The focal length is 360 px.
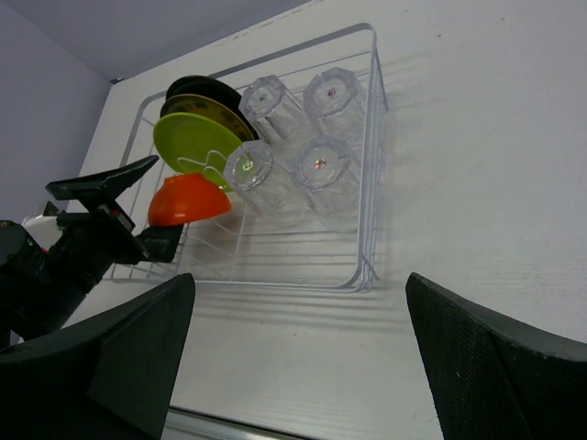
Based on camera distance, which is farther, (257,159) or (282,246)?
(282,246)

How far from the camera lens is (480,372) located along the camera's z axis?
8.6 cm

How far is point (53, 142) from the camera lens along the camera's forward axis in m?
0.838

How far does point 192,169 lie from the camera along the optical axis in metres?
0.539

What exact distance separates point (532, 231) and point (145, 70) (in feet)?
3.126

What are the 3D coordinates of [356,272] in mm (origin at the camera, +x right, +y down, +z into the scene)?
(49, 42, 320)

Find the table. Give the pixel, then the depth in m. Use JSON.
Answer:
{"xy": [477, 137], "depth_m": 0.412}

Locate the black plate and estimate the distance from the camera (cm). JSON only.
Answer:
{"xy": [203, 89], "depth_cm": 47.9}

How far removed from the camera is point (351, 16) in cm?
59.2

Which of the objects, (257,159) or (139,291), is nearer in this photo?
(257,159)

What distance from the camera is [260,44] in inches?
27.09

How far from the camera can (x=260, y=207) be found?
17.56 inches

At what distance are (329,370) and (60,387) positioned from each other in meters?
0.357

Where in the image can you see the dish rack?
(375, 156)

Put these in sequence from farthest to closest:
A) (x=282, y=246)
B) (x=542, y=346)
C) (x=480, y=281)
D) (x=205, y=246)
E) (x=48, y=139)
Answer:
(x=48, y=139) → (x=205, y=246) → (x=282, y=246) → (x=480, y=281) → (x=542, y=346)

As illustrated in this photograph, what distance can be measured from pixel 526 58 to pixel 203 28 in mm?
668

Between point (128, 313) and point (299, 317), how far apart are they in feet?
1.147

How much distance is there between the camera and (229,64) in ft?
2.341

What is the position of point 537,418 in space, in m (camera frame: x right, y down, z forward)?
(0.043, 0.035, 0.065)

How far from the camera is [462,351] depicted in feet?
0.313
